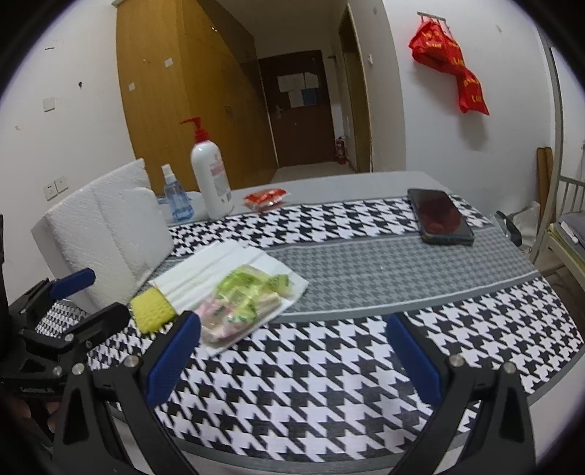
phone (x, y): (440,216)
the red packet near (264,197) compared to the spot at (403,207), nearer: the spot at (403,207)
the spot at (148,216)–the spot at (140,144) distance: 59.9 inches
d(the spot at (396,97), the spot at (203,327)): 56.3 inches
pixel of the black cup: black cup not visible
